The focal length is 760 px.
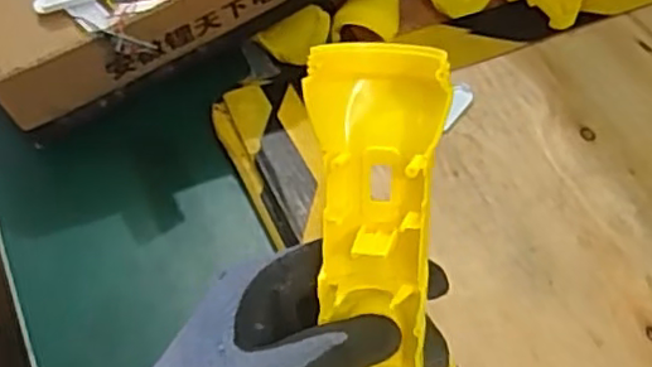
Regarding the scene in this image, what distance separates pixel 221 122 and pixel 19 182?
13.8 cm

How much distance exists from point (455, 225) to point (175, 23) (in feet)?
0.723

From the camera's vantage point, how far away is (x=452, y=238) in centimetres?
46.9

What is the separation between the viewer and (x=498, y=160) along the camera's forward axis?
50.9 cm

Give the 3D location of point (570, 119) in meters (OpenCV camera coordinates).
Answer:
(0.172, -0.045, 0.531)

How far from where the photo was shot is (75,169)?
53.1cm

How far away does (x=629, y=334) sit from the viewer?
422 mm

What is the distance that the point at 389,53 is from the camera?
285 mm

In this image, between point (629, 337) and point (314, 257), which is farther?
point (629, 337)

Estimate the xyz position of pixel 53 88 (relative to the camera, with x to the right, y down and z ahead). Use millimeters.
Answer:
(-170, -58, 499)

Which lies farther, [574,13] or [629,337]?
[574,13]

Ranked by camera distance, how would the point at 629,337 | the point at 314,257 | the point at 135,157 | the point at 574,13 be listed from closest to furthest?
the point at 314,257 < the point at 629,337 < the point at 135,157 < the point at 574,13

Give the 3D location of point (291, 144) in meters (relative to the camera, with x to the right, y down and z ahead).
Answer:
(-0.022, -0.026, 0.529)

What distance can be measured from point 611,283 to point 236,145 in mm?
261

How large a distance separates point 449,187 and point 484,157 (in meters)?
0.036

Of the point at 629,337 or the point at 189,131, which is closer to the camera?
the point at 629,337

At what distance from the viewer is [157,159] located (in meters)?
0.538

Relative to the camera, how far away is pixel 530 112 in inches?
21.05

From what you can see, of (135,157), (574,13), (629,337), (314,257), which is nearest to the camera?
(314,257)

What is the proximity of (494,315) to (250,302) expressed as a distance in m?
0.188

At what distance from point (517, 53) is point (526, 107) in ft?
0.190

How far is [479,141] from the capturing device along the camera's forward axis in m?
0.519

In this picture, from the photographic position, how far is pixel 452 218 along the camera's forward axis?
47.9 centimetres
